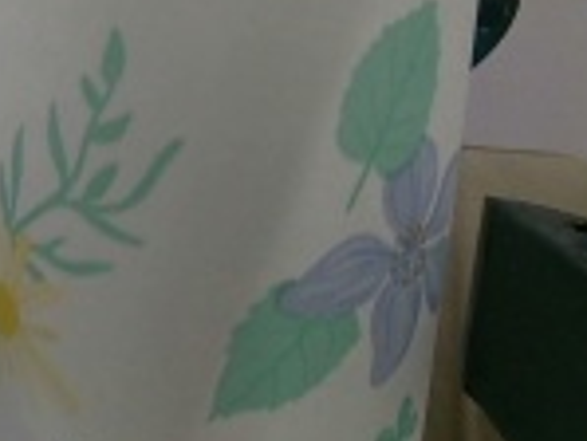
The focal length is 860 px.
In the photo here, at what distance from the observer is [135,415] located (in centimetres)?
6.1

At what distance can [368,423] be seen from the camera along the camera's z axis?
0.227 ft

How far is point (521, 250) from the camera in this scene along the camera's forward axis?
12.1 centimetres

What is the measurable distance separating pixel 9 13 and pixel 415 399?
0.046 m

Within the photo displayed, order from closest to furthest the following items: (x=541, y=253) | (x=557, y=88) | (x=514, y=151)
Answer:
1. (x=541, y=253)
2. (x=514, y=151)
3. (x=557, y=88)

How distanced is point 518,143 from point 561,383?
900mm

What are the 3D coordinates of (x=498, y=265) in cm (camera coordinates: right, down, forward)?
(2.7, 0.6, 12.6)

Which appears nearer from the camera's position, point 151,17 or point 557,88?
point 151,17

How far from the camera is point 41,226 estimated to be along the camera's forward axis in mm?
58

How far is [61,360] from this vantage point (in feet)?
0.199

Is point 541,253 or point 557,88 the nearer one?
point 541,253

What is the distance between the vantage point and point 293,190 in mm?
58

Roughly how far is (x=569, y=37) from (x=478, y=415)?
0.834m

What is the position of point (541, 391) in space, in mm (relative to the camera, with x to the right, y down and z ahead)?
(30, 22, 117)

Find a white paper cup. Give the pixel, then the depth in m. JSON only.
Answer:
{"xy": [187, 257], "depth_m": 0.057}

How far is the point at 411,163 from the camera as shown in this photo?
65 millimetres

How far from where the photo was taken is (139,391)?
0.199 feet
